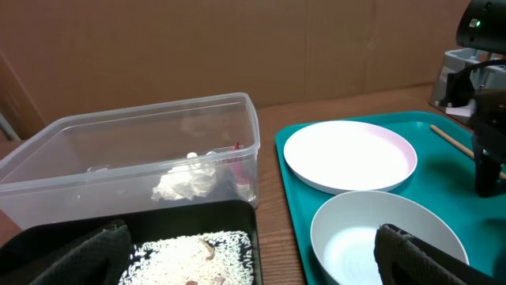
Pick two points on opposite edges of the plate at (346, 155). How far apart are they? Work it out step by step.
True size ~ 18.0 cm
Edge pixels: (286, 159), (415, 153)
Apparent size = sqrt((415 - 286)**2 + (159 - 153)**2) = 129 px
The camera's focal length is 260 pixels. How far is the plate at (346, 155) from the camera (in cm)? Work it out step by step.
Distance = focal length * true size / apparent size = 260 * 18.0 / 129 = 36.3 cm
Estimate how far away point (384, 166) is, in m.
0.36
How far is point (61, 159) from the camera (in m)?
0.40
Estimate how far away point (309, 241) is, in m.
0.28
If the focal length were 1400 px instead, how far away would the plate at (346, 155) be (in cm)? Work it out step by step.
Distance = focal length * true size / apparent size = 1400 * 18.0 / 129 = 195.3 cm
